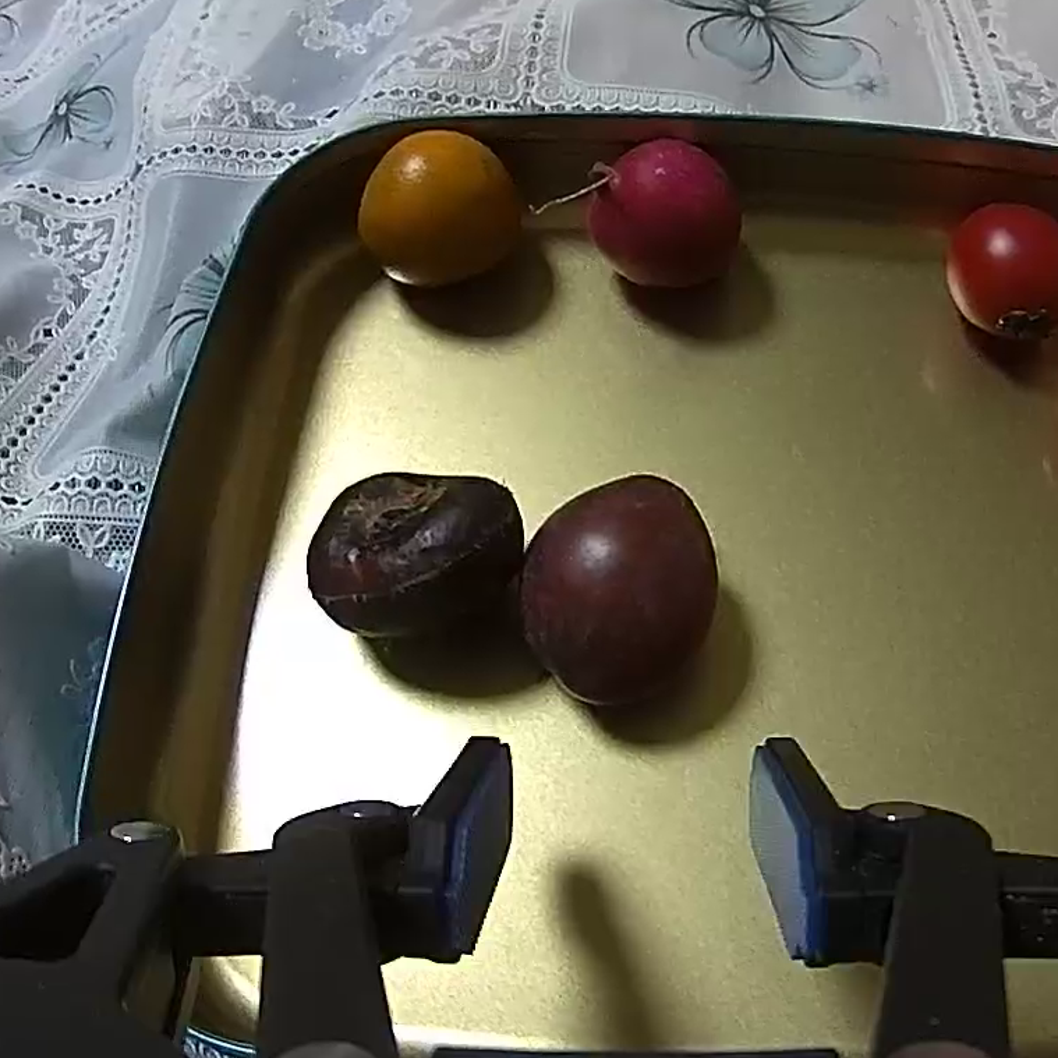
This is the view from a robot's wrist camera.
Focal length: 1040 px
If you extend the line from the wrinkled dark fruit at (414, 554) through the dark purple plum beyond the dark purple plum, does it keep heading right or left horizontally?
right
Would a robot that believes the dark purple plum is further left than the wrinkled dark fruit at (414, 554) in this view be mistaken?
yes
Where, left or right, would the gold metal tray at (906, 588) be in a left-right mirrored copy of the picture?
left
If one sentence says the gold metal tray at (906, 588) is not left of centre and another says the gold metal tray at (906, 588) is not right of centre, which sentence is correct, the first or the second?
the first
